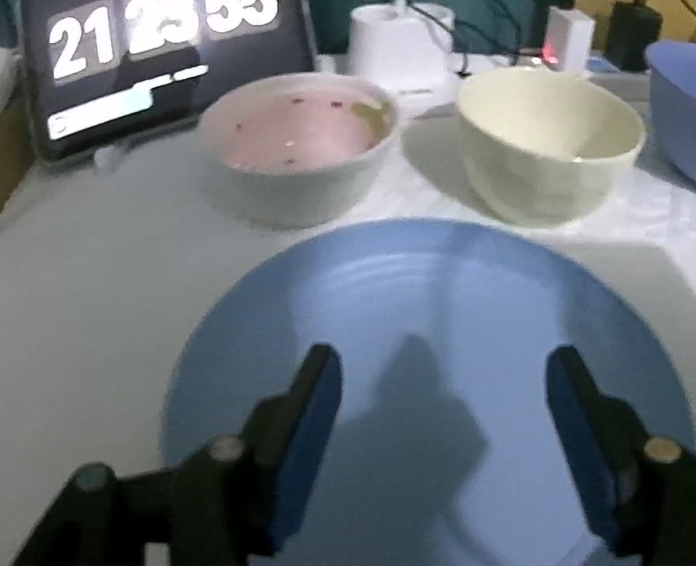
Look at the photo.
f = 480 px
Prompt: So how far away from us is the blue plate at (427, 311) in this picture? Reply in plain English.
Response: The z-distance from the camera to the blue plate at (427, 311) is 220 millimeters.

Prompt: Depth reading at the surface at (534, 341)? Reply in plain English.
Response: The camera's distance to the surface at (534, 341) comes out to 203 millimeters.

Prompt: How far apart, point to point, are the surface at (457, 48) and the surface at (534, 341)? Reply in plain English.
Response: The surface at (457, 48) and the surface at (534, 341) sit about 357 millimeters from each other.

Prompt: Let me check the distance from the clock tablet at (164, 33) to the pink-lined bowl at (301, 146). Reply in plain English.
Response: Between the clock tablet at (164, 33) and the pink-lined bowl at (301, 146), the distance is 156 millimeters.

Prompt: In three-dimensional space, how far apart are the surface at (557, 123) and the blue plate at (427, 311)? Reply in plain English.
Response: The Euclidean distance from the surface at (557, 123) to the blue plate at (427, 311) measures 183 millimeters.

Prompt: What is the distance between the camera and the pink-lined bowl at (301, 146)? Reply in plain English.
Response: In this image, the depth of the pink-lined bowl at (301, 146) is roughly 321 millimeters.

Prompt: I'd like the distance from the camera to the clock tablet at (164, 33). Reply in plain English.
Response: From the viewpoint of this photo, the clock tablet at (164, 33) is 327 millimeters away.

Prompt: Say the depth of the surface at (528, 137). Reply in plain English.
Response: From the lens, the surface at (528, 137) is about 312 millimeters away.

